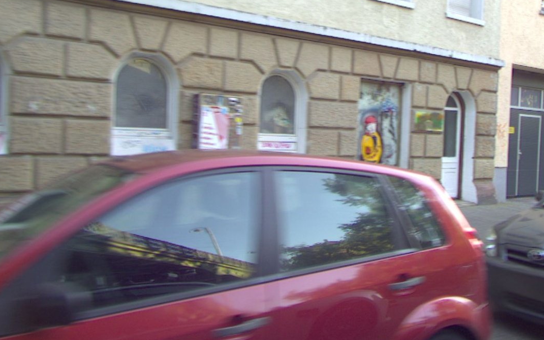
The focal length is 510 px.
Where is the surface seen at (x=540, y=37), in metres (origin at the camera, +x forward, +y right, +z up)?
(11.93, 6.49, 3.07)

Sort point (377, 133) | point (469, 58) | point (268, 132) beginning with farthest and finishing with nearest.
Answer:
point (469, 58) → point (377, 133) → point (268, 132)

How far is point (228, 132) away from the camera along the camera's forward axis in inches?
291

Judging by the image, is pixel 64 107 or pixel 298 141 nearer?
pixel 64 107

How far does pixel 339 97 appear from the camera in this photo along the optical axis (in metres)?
8.81

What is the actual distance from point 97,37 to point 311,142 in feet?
12.1

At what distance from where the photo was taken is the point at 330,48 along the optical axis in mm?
8603

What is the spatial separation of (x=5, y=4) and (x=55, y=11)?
54 cm

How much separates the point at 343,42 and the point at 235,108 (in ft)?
8.35

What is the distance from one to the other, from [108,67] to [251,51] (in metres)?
2.16

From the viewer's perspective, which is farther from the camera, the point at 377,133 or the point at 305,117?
the point at 377,133

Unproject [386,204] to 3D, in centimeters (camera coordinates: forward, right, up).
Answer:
(260, 59, -17)

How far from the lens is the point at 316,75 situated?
334 inches

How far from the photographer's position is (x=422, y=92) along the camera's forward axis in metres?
9.93

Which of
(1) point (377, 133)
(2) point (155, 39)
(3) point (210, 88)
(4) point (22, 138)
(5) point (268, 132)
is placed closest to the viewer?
(4) point (22, 138)

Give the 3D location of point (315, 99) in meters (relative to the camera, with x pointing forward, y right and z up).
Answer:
(8.59, 0.74, 1.16)

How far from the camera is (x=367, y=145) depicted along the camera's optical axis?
9.52m

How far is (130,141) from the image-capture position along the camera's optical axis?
7.11m

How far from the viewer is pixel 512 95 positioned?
40.4ft

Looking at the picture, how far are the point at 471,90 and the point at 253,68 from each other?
5.35 metres

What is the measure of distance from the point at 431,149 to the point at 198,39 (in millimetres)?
5296

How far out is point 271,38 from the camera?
313 inches
